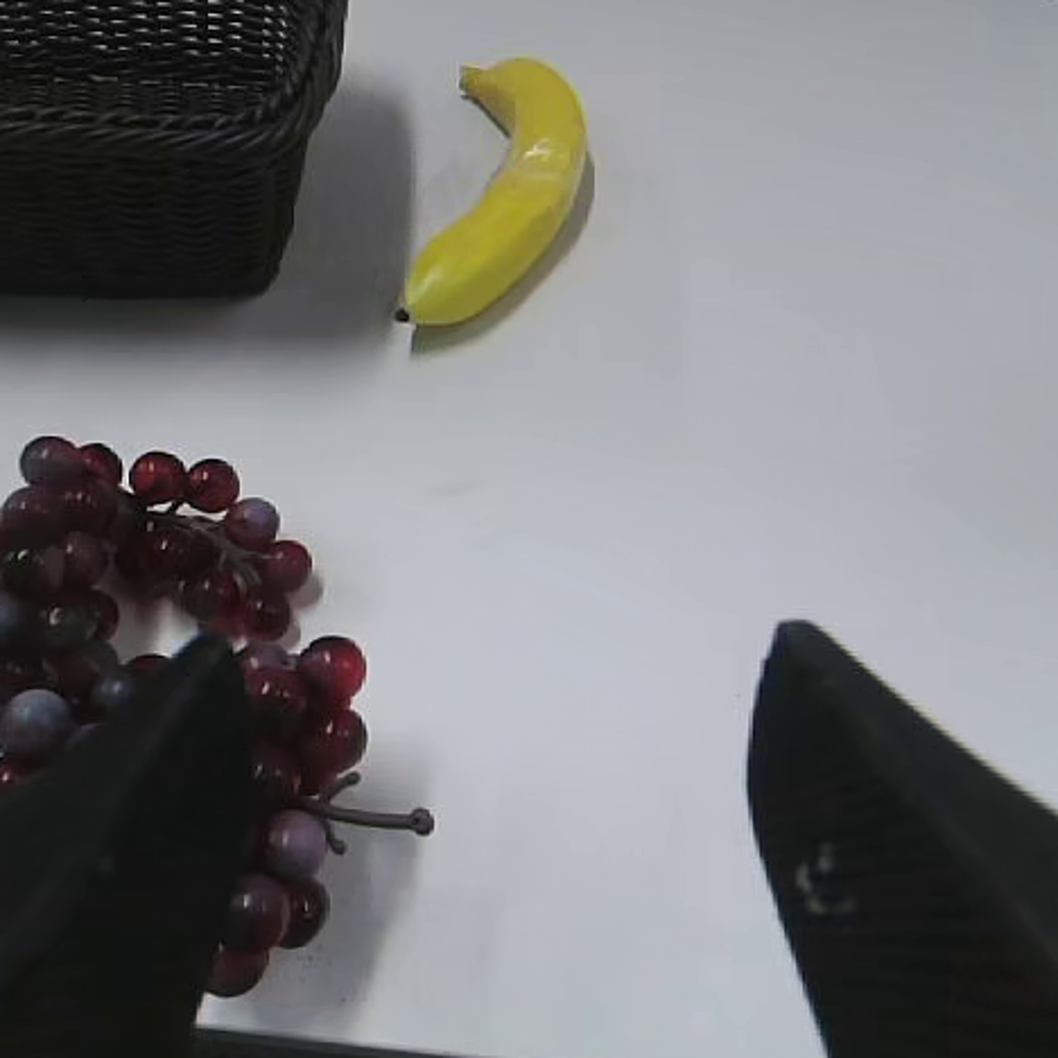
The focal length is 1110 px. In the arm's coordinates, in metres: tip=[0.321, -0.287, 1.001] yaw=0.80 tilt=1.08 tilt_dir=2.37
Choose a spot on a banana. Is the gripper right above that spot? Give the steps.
Banana: at (505, 193)
Where the gripper would land: below the image
Gap right in the image ~ 0.007 m
Gap up in the image ~ 0.327 m
Image right, in the arm's axes = (cos(yaw), sin(yaw)) = (cos(0.80), sin(0.80)) = (0.697, 0.717)
Image up, in the arm's axes = (-sin(yaw), cos(yaw)) = (-0.717, 0.697)
Move = gap right * image right + gap up * image up = 0.007 * (0.697, 0.717) + 0.327 * (-0.717, 0.697) = (-0.230, 0.233) m
Goal = tip + move = (0.321, -0.287) + (-0.230, 0.233) = (0.091, -0.054) m
Distance to move = sqrt((-0.230)**2 + 0.233**2) = 0.327 m
Lined up (within 0.02 m)? 0.327 >= 0.02, so no
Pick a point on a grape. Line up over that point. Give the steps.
Grape: at (68, 622)
Where the gripper would land: below the image
Gap right in the image ~ -0.120 m
Gap up in the image ~ 0.112 m
Image right, in the arm's axes = (cos(yaw), sin(yaw)) = (cos(0.80), sin(0.80)) = (0.697, 0.717)
Image up, in the arm's axes = (-sin(yaw), cos(yaw)) = (-0.717, 0.697)
Move = gap right * image right + gap up * image up = -0.120 * (0.697, 0.717) + 0.112 * (-0.717, 0.697) = (-0.164, -0.008) m
Goal = tip + move = (0.321, -0.287) + (-0.164, -0.008) = (0.157, -0.295) m
Distance to move = sqrt((-0.164)**2 + (-0.008)**2) = 0.164 m
Lined up already (within 0.02 m)? 0.164 >= 0.02, so no
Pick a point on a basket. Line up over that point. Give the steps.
Basket: at (53, 136)
Where the gripper would land: below the image
Gap right in the image ~ -0.141 m
Gap up in the image ~ 0.259 m
Image right, in the arm's axes = (cos(yaw), sin(yaw)) = (cos(0.80), sin(0.80)) = (0.697, 0.717)
Image up, in the arm's axes = (-sin(yaw), cos(yaw)) = (-0.717, 0.697)
Move = gap right * image right + gap up * image up = -0.141 * (0.697, 0.717) + 0.259 * (-0.717, 0.697) = (-0.284, 0.079) m
Goal = tip + move = (0.321, -0.287) + (-0.284, 0.079) = (0.037, -0.208) m
Distance to move = sqrt((-0.284)**2 + 0.079**2) = 0.295 m
Lined up already (within 0.02 m)? 0.295 >= 0.02, so no
